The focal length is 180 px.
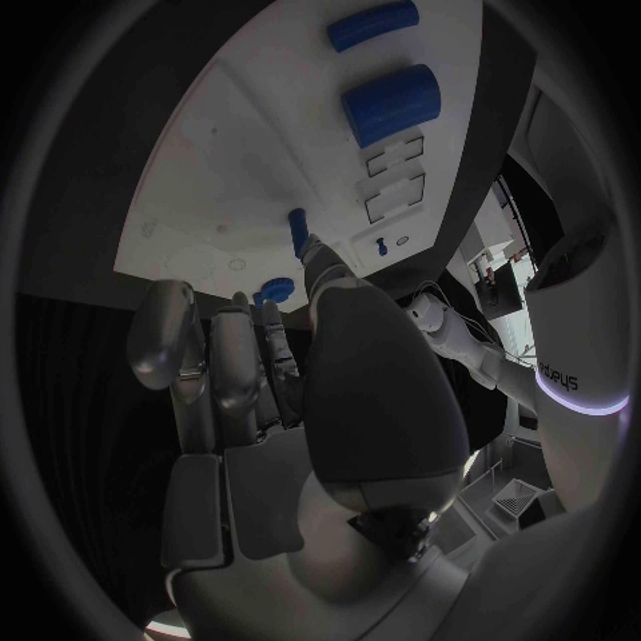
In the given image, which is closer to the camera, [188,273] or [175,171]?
[175,171]

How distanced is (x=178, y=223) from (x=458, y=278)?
1.83 m

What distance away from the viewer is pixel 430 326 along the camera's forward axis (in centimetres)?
41.0

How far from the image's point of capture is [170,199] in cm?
9.5

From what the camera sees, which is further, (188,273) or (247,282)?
(247,282)

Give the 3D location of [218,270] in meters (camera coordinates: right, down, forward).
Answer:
(-0.131, -0.053, 0.218)

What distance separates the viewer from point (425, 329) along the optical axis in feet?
1.36

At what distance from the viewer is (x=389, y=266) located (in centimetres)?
38.3

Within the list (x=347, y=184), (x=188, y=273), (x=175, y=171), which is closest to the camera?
(x=175, y=171)

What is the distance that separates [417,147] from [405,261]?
29.1 centimetres

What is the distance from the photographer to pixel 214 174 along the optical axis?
0.10 m

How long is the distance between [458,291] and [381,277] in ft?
4.62

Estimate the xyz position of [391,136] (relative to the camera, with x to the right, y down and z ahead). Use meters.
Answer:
(0.064, -0.123, 0.113)

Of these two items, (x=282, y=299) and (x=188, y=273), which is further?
(x=282, y=299)

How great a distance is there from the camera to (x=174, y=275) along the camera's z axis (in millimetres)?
185

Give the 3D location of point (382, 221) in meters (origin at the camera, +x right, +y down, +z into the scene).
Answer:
(0.091, -0.107, 0.220)

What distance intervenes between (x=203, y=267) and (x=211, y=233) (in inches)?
2.99

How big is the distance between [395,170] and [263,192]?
12.0cm

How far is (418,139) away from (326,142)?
0.258 ft

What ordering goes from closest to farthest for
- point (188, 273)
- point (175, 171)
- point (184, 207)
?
point (175, 171) → point (184, 207) → point (188, 273)

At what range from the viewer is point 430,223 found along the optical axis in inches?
9.94

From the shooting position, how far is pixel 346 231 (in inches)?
9.01

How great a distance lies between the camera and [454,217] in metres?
0.25
